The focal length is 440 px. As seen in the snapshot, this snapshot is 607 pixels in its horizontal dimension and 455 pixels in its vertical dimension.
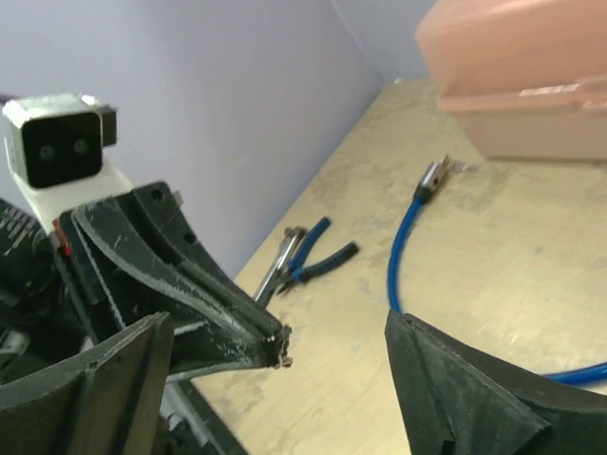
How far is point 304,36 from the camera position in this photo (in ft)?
2.794

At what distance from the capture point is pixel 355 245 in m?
0.651

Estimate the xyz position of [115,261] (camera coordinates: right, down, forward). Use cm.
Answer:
(-9.1, 1.7, 20.7)

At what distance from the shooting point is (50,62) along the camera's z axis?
618 millimetres

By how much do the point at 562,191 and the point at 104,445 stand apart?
0.543 m

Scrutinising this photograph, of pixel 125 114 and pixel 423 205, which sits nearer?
pixel 423 205

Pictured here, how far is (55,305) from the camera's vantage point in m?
0.284

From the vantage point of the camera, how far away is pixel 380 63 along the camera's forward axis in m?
0.930

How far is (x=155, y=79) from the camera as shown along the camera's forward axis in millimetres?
707

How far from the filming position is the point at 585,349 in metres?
0.389

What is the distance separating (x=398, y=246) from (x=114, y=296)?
0.443 m

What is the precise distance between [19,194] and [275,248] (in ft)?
1.352

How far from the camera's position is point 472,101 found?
0.519m

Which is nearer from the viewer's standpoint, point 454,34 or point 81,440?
point 81,440

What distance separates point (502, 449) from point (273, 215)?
2.638 ft

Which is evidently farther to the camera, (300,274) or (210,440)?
(300,274)

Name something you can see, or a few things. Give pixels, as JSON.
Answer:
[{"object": "key", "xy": [284, 361]}]

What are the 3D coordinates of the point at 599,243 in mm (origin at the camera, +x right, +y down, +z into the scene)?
(292, 16, 443)
